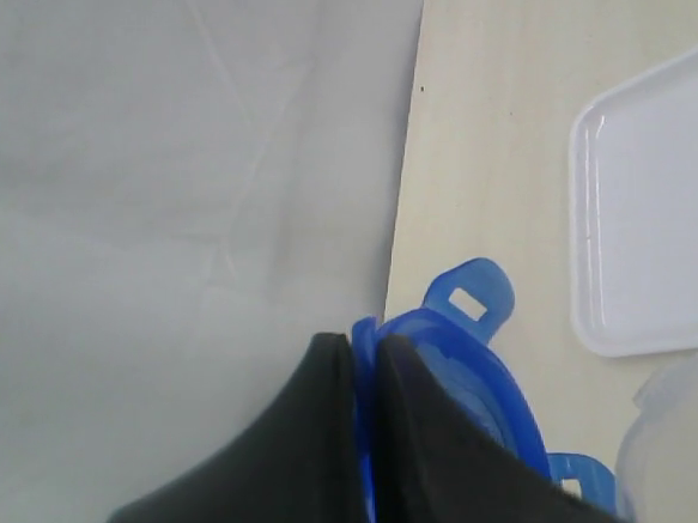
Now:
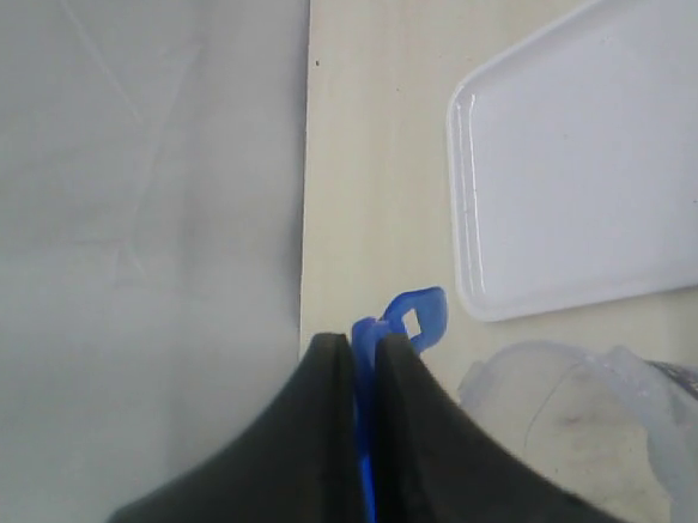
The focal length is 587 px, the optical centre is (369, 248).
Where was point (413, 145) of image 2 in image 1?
[526, 168]
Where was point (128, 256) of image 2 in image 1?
[223, 256]
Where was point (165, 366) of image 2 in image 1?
[246, 371]
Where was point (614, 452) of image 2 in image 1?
out of view
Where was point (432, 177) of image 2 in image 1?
[547, 201]
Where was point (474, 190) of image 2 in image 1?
[597, 216]
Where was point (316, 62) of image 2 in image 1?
[421, 88]
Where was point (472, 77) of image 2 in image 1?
[602, 98]
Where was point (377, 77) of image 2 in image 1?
[489, 100]
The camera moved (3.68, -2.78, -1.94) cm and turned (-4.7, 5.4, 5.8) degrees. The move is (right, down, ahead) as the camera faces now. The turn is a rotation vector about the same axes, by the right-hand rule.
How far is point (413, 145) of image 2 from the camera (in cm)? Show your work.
Same point in image 1: (526, 168)
Lens distortion: small
Without the rotation = (526, 168) rotated by (4.7, -5.4, -5.8) degrees = (459, 108)
Parallax in x = 459 - 413 = 46 px
Pixels from centre = 459 - 369 = 90 px
Depth = (focal length · move right - pixels from centre · move ahead) / parallax = (587 · 3.68 - 90 · (-1.94)) / 46 = (2160.16 - (-174.6)) / 46 = 2334.76 / 46 = 50.8 cm
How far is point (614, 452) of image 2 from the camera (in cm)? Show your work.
Same point in image 1: out of view, so can't triangulate
Depth by eye ≈ 32.4 cm
